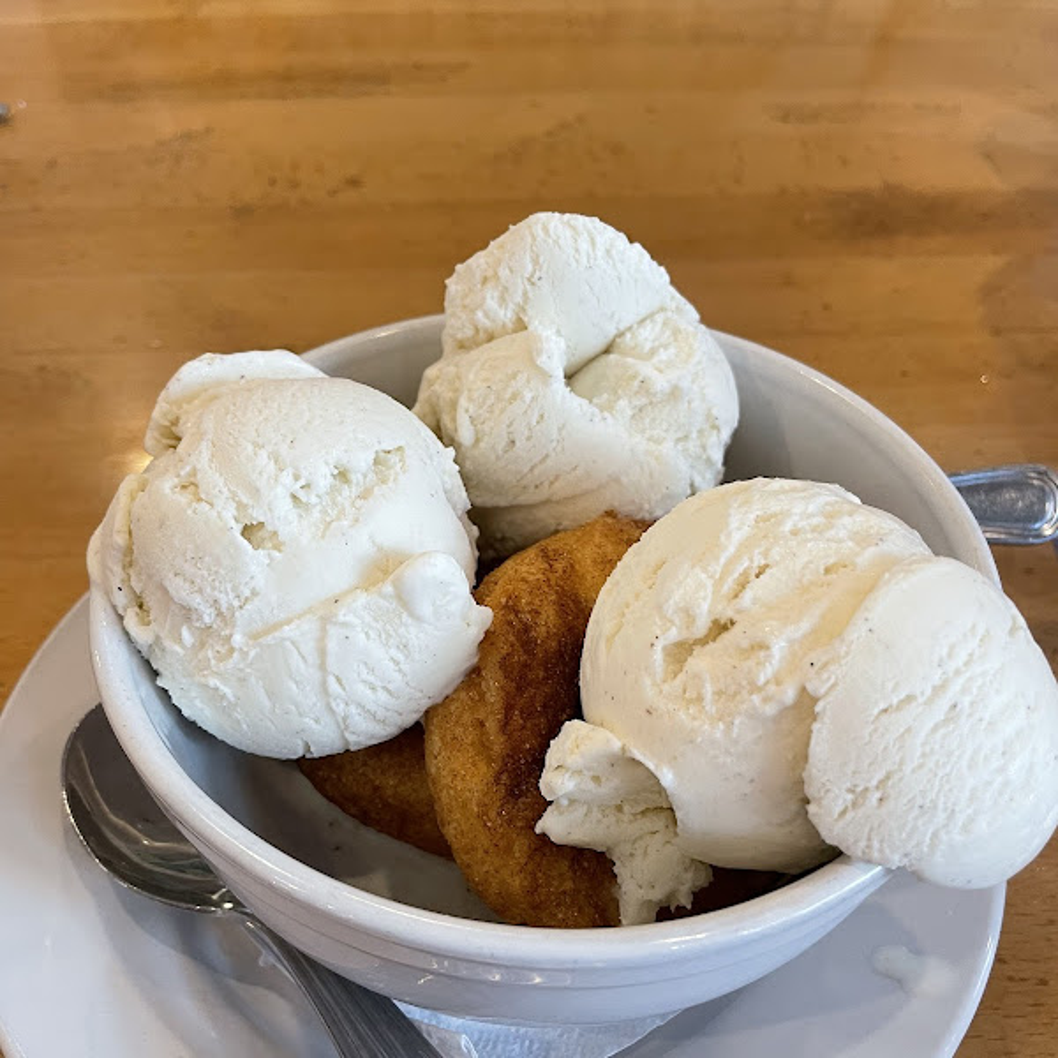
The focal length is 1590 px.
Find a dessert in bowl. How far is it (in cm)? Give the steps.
Location: (568, 651)
Edges: (89, 559), (1055, 736)
Size in pixels = √((1055 - 89)² + (736 - 559)²) = 982 px
True size ≈ 16.8 cm
Depth = focal length × true size / size in pixels = 1590 × 16.8 / 982 = 27.2 cm
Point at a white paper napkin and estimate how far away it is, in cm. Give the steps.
Location: (528, 1035)
Edges: (422, 1032), (665, 1021)
Size in pixels = √((665 - 422)² + (1032 - 1021)²) = 243 px
True size ≈ 4.2 cm
Depth = focal length × true size / size in pixels = 1590 × 4.2 / 243 = 27.5 cm
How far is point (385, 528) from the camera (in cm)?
27.6
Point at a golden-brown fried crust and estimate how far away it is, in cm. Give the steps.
Location: (521, 730)
Edges: (506, 921), (545, 540)
Size in pixels = √((545 - 506)² + (921 - 540)²) = 383 px
True size ≈ 6.7 cm
Depth = focal length × true size / size in pixels = 1590 × 6.7 / 383 = 27.8 cm
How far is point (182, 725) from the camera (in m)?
0.28
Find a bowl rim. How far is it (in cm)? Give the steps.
Location: (471, 930)
Edges: (175, 817), (993, 577)
Size in pixels = √((993 - 175)² + (817 - 577)²) = 852 px
True size ≈ 12.8 cm
Depth = focal length × true size / size in pixels = 1590 × 12.8 / 852 = 23.9 cm
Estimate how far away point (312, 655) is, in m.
0.27
